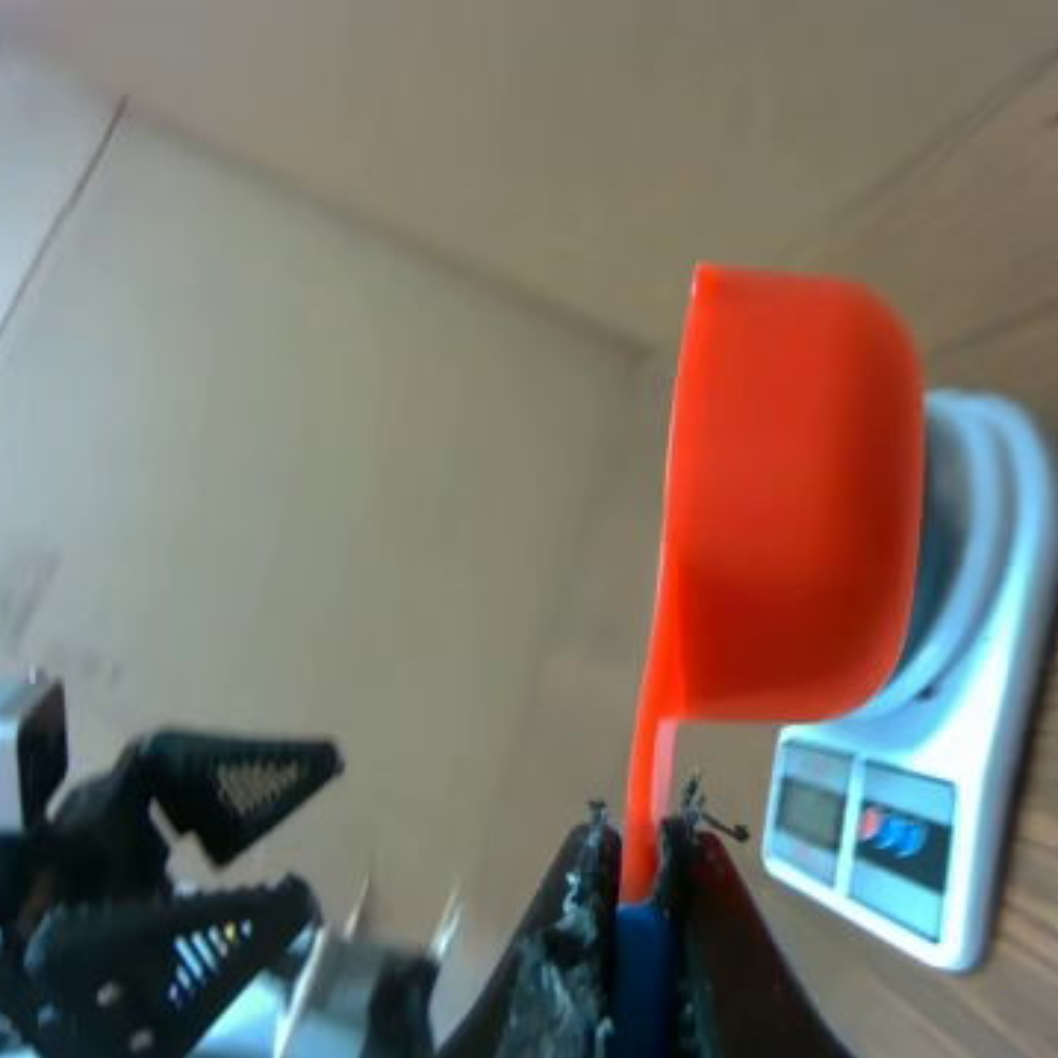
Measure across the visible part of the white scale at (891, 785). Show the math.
Real size ≈ 21.0 cm
Edges: (866, 925), (973, 397)
Size in pixels = √((973 - 866)² + (925 - 397)²) = 539 px
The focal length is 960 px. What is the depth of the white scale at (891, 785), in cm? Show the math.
Depth = focal length · real size / size in pixels = 960 · 21.0 / 539 = 37.4 cm
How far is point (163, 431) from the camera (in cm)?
102.1
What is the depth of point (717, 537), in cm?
10.7
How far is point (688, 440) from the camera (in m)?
0.11
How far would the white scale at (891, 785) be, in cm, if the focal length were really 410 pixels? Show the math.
Depth = focal length · real size / size in pixels = 410 · 21.0 / 539 = 16.0 cm
